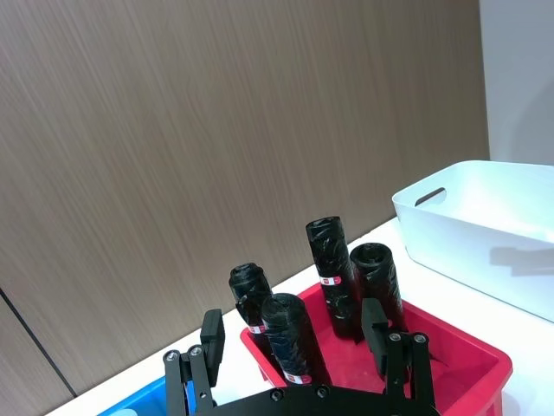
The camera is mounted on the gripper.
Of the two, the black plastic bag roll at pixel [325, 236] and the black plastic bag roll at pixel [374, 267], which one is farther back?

The black plastic bag roll at pixel [325, 236]

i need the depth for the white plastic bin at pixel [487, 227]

41.0 cm

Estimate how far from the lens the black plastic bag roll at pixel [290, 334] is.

28.8 cm

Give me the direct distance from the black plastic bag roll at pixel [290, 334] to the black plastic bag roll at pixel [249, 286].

9.8 cm

